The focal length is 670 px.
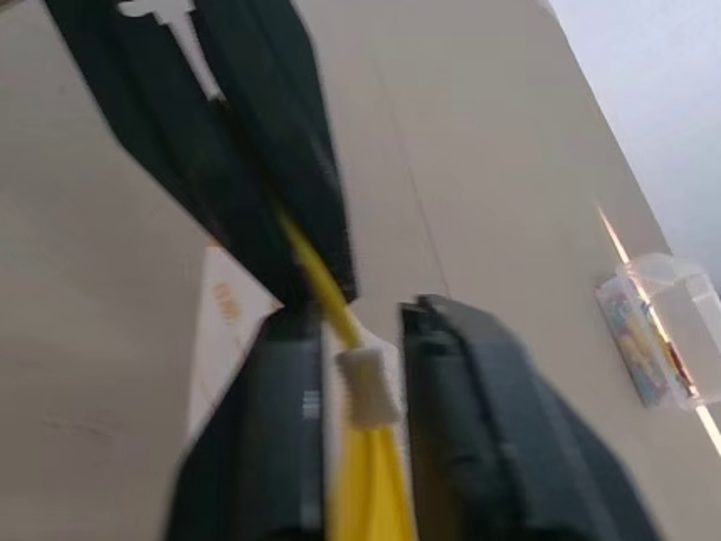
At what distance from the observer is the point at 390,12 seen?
1.554 ft

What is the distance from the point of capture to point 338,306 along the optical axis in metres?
0.103

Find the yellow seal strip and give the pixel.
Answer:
[365, 514]

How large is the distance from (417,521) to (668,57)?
1.007 m

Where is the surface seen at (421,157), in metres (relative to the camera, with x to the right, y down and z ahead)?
(0.036, -0.068, 0.397)

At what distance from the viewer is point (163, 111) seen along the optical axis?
98 millimetres

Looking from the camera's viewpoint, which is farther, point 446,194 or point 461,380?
point 446,194

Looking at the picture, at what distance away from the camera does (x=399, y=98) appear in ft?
1.360

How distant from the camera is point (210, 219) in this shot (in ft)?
0.326

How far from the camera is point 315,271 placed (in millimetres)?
103

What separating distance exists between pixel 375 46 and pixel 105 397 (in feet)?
1.037

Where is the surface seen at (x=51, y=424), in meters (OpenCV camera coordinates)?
(-0.080, 0.040, 0.166)

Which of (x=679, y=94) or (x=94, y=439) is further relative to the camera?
(x=679, y=94)

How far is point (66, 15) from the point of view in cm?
10.2

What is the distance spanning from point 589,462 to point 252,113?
6.6cm

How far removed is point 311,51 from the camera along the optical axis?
0.344ft

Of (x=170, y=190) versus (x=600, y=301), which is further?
(x=600, y=301)

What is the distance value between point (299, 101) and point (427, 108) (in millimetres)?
349
